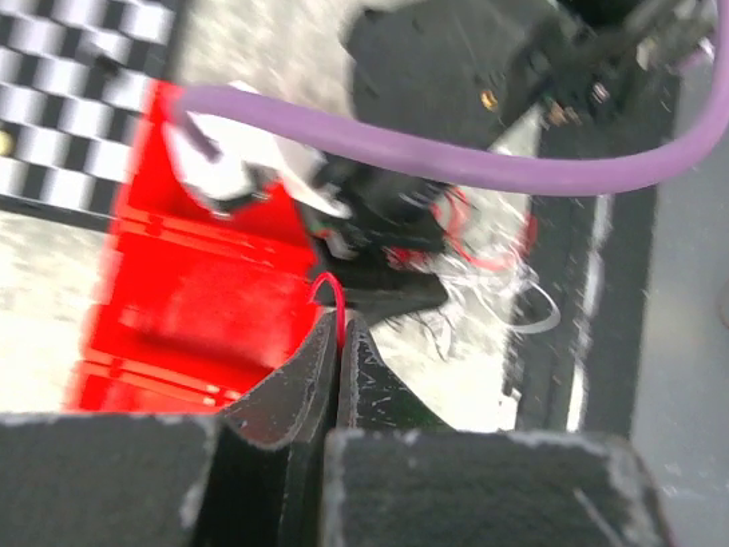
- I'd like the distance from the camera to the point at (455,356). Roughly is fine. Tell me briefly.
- Estimated at 49 cm.
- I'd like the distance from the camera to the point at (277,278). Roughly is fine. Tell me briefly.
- Estimated at 50 cm.
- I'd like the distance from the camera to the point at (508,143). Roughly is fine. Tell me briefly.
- Estimated at 50 cm.
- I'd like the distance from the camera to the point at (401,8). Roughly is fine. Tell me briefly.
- Estimated at 17 cm.
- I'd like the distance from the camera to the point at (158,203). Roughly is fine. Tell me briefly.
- Estimated at 48 cm.
